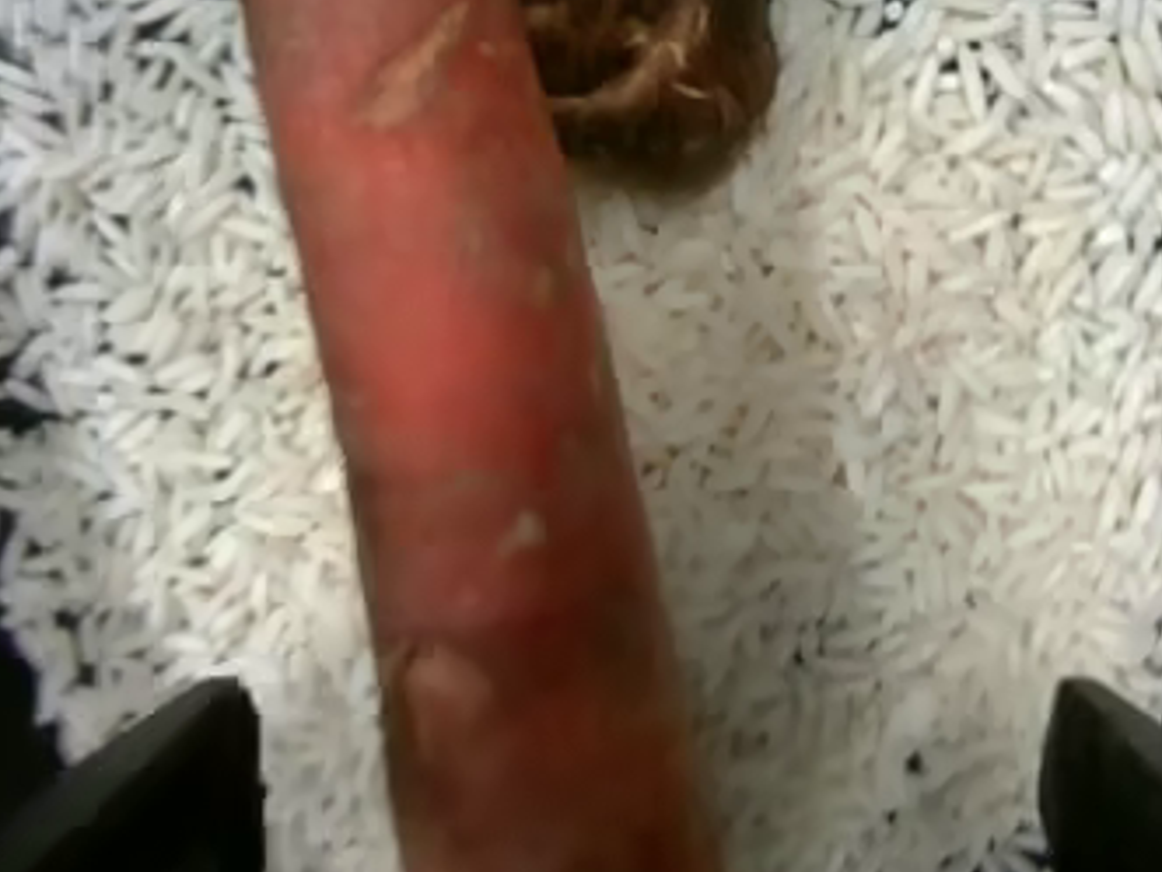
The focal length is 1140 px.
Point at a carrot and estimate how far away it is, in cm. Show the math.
Pixel: (561, 859)
Edge pixels: (323, 362), (595, 314)
Size in pixels = √((595 − 323)² + (362 − 314)²) = 276 px
Real size ≈ 2.0 cm
Depth = focal length × real size ÷ size in pixels = 1140 × 2.0 ÷ 276 = 8.3 cm
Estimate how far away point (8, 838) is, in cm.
6.6
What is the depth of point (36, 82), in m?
0.115
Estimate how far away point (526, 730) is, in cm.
8.5
